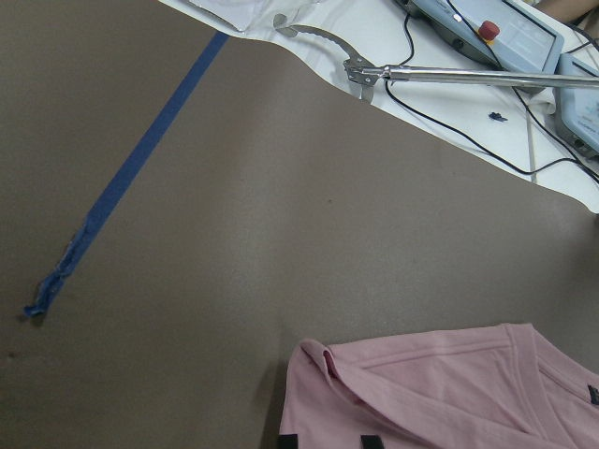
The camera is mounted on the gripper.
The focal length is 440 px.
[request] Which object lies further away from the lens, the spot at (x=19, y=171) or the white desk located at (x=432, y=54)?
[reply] the white desk located at (x=432, y=54)
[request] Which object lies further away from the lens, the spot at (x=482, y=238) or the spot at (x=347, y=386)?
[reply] the spot at (x=482, y=238)
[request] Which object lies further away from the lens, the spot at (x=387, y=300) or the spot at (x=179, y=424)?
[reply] the spot at (x=387, y=300)
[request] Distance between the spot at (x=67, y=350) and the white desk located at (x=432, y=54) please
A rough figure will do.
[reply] 0.63 meters
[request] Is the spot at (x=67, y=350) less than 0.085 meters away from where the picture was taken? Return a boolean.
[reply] false
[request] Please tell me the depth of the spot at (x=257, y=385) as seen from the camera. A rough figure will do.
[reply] 0.22 meters
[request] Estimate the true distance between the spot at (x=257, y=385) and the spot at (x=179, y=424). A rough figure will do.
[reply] 0.04 meters
